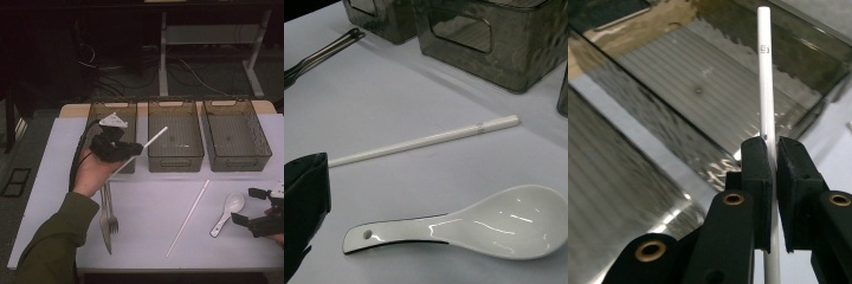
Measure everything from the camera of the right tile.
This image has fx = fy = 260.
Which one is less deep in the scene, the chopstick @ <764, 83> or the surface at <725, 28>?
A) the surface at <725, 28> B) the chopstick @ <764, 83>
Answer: B
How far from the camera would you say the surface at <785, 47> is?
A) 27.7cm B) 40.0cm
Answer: A
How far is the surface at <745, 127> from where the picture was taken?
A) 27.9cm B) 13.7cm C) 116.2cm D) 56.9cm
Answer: A
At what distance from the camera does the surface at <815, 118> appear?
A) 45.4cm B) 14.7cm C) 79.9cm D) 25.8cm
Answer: D
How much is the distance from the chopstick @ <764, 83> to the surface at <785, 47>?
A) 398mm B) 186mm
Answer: B
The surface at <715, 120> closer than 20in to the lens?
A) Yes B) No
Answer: A
